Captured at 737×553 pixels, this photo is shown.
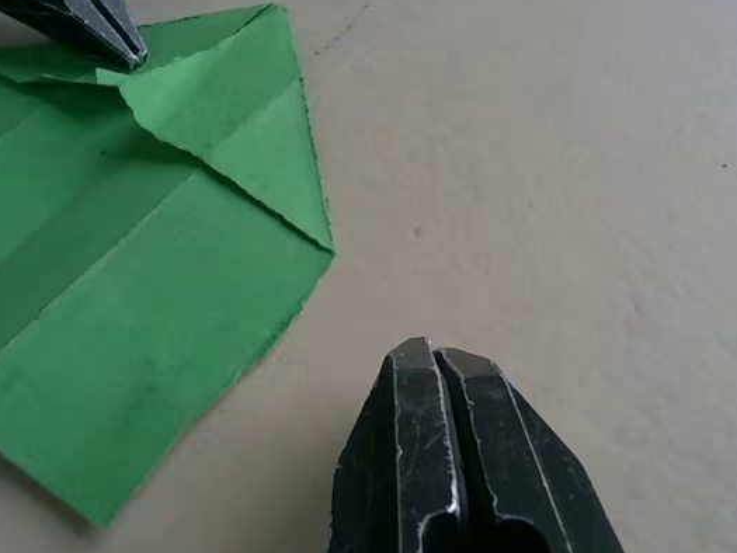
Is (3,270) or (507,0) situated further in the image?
(507,0)

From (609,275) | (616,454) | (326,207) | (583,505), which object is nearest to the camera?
(583,505)

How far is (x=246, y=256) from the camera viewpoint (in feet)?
0.440

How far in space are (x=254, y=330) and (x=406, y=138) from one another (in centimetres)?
6.8

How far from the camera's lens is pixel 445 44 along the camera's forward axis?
0.175m

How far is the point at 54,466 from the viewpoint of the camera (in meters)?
0.108

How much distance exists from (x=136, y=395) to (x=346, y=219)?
63 millimetres

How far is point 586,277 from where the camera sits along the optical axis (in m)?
0.119

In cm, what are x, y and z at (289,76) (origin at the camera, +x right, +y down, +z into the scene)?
(-2.3, -6.0, 16.7)

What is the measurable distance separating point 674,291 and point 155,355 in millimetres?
112

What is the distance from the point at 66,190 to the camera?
0.500 feet

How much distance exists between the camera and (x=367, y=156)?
153 mm

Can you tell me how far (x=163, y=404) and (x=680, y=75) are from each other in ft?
0.511

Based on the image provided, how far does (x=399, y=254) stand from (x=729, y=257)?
2.88 inches

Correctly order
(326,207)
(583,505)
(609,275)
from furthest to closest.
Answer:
(326,207) > (609,275) > (583,505)

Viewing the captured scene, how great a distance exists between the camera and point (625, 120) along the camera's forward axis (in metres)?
0.142

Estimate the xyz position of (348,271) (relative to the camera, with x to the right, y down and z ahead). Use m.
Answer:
(-0.005, -0.001, 0.133)

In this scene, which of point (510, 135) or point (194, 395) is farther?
point (510, 135)

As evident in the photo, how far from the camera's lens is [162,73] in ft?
0.490

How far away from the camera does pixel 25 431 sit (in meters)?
0.109

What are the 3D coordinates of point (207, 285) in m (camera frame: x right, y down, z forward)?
(-0.037, 0.002, 0.129)

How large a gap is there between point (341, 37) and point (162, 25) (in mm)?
61

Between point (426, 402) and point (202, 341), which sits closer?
point (426, 402)
